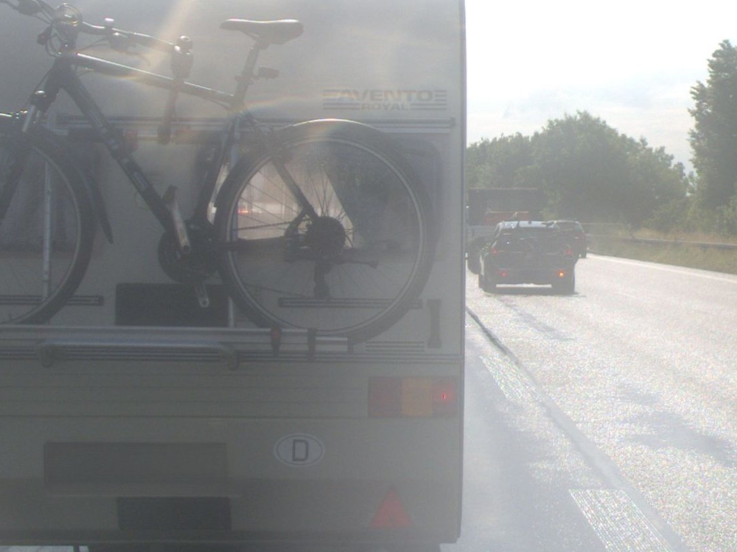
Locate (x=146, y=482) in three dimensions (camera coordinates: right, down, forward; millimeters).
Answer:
(-735, 680, 7511)

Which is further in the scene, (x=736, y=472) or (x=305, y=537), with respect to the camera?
(x=736, y=472)

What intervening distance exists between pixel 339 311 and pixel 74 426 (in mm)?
949

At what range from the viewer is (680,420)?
53.6 ft

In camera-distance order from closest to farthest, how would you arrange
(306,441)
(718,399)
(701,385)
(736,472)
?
(306,441) → (736,472) → (718,399) → (701,385)

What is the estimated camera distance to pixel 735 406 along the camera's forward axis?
17961 millimetres

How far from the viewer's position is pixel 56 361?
286 inches

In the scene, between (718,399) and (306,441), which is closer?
(306,441)

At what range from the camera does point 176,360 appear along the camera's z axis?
693 centimetres

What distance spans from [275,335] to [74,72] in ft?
3.55

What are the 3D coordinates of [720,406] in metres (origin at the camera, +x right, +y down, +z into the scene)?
(2.82, 1.04, 18.02)

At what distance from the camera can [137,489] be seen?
7.29 meters

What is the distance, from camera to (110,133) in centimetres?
710

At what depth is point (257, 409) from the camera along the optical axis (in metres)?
7.38

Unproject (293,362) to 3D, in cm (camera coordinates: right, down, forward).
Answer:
(-23, 27, 706)

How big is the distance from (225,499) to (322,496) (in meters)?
0.39

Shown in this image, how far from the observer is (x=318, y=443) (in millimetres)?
7387

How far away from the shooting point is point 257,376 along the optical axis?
7335 mm

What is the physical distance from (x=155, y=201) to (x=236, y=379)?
0.63 meters

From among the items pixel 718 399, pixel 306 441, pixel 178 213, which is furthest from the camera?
pixel 718 399

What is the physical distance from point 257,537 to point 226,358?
78cm

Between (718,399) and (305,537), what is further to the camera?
(718,399)

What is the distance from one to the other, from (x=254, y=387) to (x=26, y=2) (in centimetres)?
142
